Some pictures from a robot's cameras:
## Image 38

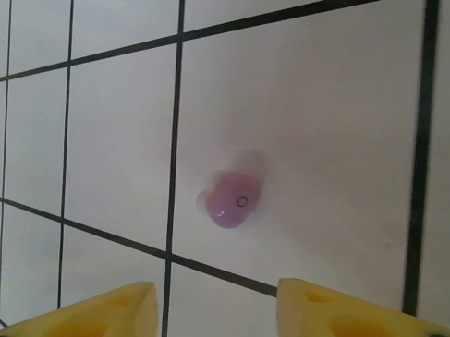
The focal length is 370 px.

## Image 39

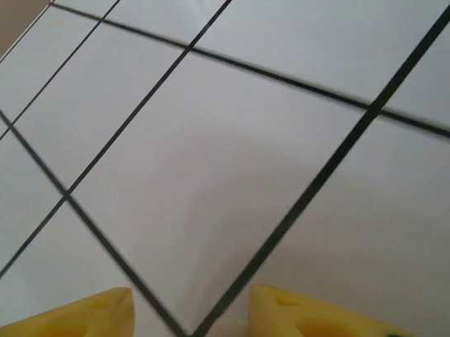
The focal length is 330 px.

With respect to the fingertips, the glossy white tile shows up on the right side of the frame.
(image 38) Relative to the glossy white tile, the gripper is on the right.
